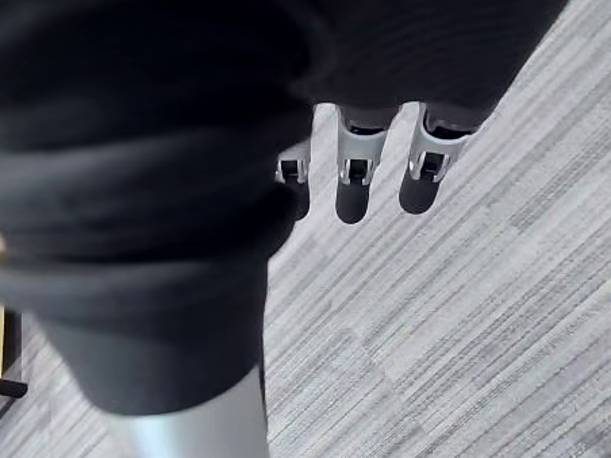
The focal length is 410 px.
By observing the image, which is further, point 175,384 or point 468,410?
point 468,410

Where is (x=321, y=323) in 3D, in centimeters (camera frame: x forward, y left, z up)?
(82.0, -3.2, -19.4)

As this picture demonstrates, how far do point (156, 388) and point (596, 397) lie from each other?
65.4 centimetres

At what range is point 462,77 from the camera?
3.12 inches

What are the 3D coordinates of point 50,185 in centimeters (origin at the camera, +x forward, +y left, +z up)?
(4.7, 3.0, 0.5)

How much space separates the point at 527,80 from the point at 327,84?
0.86 meters

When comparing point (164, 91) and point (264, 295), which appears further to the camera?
point (264, 295)

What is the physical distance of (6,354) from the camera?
148.1 centimetres

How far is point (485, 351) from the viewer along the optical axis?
0.63 m

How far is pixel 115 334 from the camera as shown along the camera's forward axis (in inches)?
2.16

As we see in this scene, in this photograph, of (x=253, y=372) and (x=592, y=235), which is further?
(x=592, y=235)

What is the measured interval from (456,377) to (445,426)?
0.08 m

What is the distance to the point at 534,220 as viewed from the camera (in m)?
0.68

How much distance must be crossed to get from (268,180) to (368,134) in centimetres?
10.4

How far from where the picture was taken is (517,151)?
741 millimetres

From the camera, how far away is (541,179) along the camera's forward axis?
27.52 inches

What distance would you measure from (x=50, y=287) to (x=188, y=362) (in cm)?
2.2

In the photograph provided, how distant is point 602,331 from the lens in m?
0.56

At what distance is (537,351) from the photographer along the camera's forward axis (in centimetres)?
59.4

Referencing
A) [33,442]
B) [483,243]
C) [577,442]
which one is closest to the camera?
[577,442]

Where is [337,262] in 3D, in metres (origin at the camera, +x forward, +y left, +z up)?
(0.860, -0.067, -0.073)

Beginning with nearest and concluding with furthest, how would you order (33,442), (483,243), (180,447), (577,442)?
(180,447)
(577,442)
(483,243)
(33,442)

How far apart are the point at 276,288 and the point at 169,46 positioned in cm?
90.0
